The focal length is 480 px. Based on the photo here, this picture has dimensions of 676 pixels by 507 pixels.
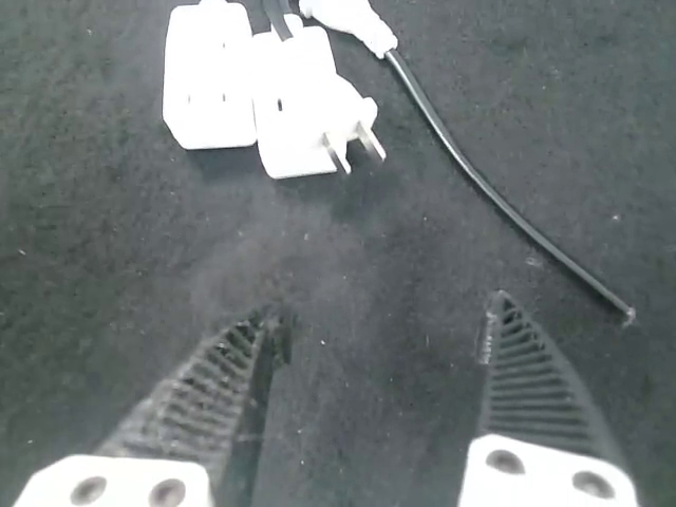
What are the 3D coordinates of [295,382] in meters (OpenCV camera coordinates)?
(-0.013, 0.048, 0.168)

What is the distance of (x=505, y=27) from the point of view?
0.19m

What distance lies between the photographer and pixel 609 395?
0.539ft

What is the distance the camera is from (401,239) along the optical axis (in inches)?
6.91

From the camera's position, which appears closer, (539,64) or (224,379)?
(224,379)

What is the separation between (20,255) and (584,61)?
0.737ft

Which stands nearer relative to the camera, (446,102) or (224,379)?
(224,379)

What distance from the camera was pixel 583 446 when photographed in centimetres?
8.2

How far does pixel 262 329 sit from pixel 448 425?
8.4cm

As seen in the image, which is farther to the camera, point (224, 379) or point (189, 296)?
point (189, 296)

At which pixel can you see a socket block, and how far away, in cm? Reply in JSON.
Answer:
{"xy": [208, 77], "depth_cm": 16.6}

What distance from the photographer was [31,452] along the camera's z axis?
6.53 inches

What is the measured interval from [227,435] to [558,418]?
6.0 cm

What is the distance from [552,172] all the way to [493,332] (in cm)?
9.0

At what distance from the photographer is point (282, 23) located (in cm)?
17.2

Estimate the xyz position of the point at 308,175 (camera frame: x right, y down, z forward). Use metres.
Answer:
(-0.009, -0.027, 0.180)

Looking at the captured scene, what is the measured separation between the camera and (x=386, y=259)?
0.572 feet

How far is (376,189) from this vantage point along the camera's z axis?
0.587 feet
